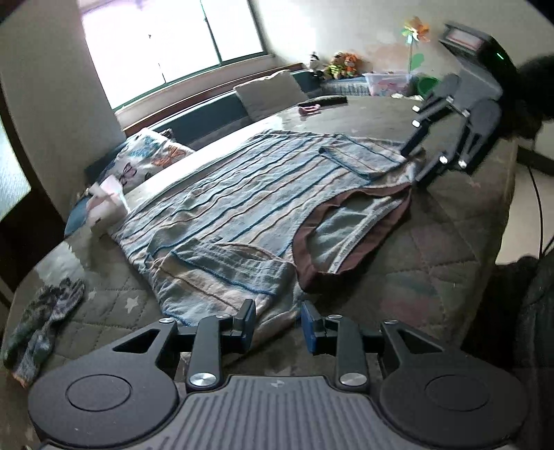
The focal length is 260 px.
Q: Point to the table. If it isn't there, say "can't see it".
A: 433,276
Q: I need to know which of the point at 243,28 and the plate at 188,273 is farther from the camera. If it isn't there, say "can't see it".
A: can't see it
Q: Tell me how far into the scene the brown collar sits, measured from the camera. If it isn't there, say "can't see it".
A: 20.8 cm
